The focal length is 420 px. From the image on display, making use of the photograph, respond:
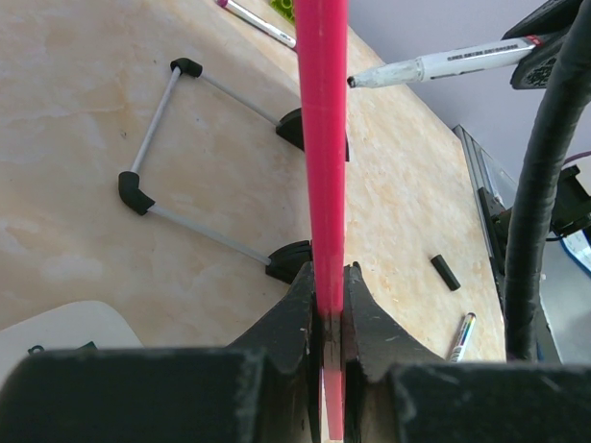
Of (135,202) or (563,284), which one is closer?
(135,202)

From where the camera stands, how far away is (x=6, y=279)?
17.9 cm

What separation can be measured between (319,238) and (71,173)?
0.184 meters

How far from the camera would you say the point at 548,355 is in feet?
1.649

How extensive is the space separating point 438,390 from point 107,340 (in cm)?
18.5

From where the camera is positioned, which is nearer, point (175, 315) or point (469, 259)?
point (175, 315)

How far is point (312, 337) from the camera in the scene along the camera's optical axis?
0.347 ft

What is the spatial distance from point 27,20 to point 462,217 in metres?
0.527

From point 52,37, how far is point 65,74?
1.18 inches

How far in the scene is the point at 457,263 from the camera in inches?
19.11

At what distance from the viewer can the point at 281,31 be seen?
1.593ft

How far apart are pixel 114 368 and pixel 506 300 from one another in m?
0.095

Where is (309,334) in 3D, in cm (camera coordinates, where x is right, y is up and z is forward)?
(0.4, -2.8, 10.1)

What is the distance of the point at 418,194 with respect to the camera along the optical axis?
517 millimetres

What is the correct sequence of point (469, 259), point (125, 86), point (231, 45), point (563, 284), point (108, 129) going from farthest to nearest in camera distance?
point (563, 284), point (469, 259), point (231, 45), point (125, 86), point (108, 129)

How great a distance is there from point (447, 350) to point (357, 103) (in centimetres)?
33.4

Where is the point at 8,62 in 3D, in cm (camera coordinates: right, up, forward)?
(-15.5, 8.6, 23.7)

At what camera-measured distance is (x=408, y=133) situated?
0.627 metres

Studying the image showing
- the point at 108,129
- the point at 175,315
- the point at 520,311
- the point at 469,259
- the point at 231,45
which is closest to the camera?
the point at 520,311

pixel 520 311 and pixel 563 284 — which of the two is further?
pixel 563 284

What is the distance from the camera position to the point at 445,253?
1.562 feet

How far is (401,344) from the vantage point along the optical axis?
0.281ft

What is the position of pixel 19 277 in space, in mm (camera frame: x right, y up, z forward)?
(-115, -23, 183)
